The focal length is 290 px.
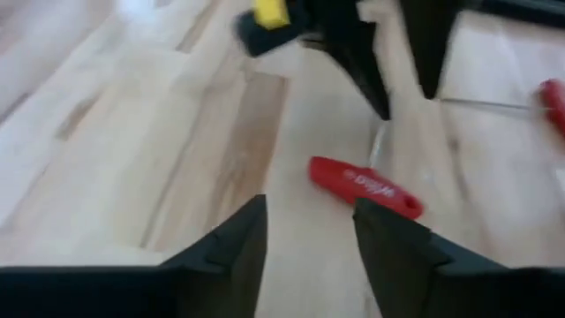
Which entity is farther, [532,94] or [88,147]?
[532,94]

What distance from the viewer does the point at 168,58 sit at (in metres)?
0.238

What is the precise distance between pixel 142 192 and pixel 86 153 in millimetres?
48

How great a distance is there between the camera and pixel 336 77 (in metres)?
0.253

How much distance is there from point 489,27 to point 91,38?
1.379 ft

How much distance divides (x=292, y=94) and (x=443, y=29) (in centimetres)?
11.3

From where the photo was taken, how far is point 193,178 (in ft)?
0.598

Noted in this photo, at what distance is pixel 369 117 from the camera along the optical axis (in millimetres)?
231

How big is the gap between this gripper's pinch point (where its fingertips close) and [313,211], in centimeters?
7.3

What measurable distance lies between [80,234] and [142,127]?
0.078 metres

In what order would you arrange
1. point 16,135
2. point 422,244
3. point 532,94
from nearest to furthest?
point 422,244 < point 16,135 < point 532,94

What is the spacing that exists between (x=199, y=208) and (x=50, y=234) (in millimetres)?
79

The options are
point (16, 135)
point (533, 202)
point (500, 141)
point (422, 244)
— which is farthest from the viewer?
point (500, 141)

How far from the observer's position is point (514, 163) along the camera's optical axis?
0.225 m

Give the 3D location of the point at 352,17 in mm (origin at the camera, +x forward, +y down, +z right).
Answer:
(150, -76, 35)

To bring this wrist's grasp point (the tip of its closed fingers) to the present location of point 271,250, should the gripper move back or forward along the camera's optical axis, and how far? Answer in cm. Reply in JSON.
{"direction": "forward", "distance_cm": 5.5}

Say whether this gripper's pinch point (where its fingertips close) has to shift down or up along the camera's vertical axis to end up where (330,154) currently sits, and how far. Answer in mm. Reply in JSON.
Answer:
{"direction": "up", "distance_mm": 23}

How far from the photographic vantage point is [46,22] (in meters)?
0.243

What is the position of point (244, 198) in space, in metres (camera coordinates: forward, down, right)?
(0.180, 0.024, -0.026)

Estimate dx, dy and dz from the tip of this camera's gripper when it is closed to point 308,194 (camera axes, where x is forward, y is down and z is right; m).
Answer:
(0.078, 0.004, 0.004)

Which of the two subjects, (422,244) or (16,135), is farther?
(16,135)

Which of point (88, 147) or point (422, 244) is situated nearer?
point (422, 244)

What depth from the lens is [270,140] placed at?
8.13 inches

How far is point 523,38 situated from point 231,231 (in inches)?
16.63

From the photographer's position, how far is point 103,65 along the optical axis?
22.4 centimetres

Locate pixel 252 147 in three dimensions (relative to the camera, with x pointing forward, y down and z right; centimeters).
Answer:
(20.1, -0.9, -2.3)

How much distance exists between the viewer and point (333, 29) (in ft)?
0.489
